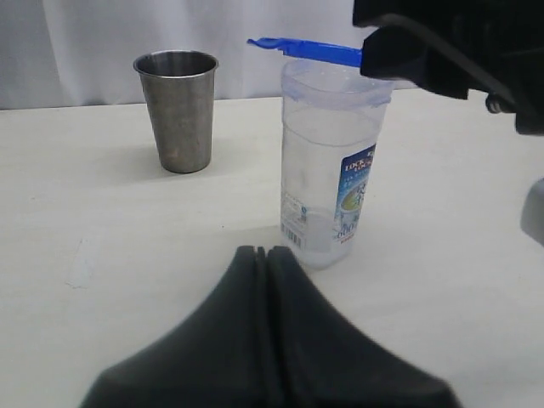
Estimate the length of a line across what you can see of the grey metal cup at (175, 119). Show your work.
Physical span ~ 14.0 cm
Endpoints: (175, 51), (175, 172)
Span in the image = 172 - 51 = 121 px
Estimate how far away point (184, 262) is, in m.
0.373
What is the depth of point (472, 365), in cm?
29.7
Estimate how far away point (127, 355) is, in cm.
29.6
